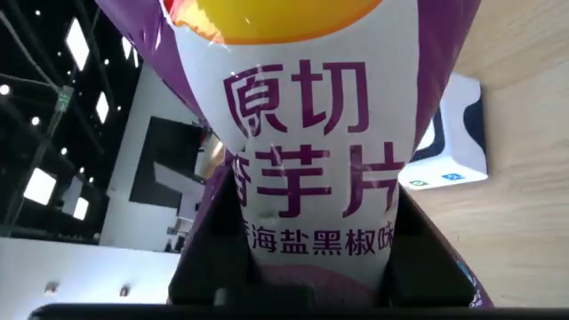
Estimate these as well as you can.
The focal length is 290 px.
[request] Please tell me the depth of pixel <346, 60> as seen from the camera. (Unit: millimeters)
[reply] 59 millimeters.
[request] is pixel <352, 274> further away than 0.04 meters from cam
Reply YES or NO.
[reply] YES.
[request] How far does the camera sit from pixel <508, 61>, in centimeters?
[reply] 27.9 centimeters.
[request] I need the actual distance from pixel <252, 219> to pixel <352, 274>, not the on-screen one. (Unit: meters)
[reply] 0.029 meters.
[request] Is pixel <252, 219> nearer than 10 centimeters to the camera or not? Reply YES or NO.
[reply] YES.
